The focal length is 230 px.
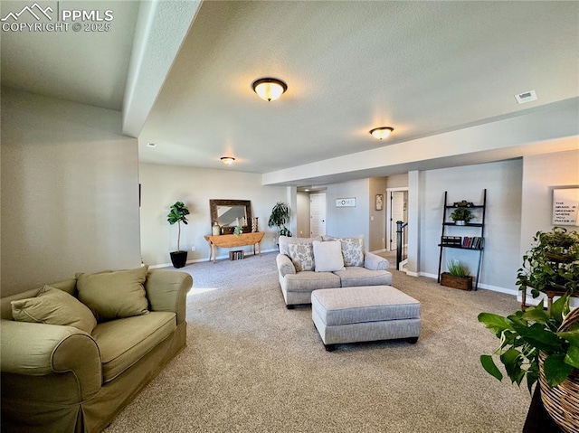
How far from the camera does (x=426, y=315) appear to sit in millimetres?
2898

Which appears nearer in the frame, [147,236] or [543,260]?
[543,260]

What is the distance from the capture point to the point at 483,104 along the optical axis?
7.97ft

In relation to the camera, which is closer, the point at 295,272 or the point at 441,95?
the point at 441,95

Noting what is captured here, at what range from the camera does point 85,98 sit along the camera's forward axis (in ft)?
7.58

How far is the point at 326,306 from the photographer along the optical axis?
220cm

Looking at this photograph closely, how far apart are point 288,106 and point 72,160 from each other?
7.38 ft

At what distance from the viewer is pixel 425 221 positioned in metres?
4.64

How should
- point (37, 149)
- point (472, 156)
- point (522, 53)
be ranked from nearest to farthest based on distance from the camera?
1. point (522, 53)
2. point (37, 149)
3. point (472, 156)

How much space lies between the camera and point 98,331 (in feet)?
5.61

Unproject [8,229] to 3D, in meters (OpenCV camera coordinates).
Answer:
(-2.47, 0.11, 2.06)

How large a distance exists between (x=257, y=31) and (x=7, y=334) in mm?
2208

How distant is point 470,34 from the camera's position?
1482mm

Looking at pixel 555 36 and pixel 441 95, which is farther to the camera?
pixel 441 95

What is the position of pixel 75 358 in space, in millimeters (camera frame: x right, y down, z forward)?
(-1140, 757, 1249)

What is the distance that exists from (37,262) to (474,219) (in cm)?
586

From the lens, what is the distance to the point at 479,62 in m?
1.75

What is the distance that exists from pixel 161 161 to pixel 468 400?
593cm

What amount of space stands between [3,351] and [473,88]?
12.2 ft

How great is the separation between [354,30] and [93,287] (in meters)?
2.70

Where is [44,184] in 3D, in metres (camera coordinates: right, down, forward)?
(-2.31, -0.30, 2.21)

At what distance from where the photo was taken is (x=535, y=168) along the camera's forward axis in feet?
10.5

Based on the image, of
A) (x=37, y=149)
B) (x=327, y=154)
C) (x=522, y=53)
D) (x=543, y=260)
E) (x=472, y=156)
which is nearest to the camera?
(x=522, y=53)
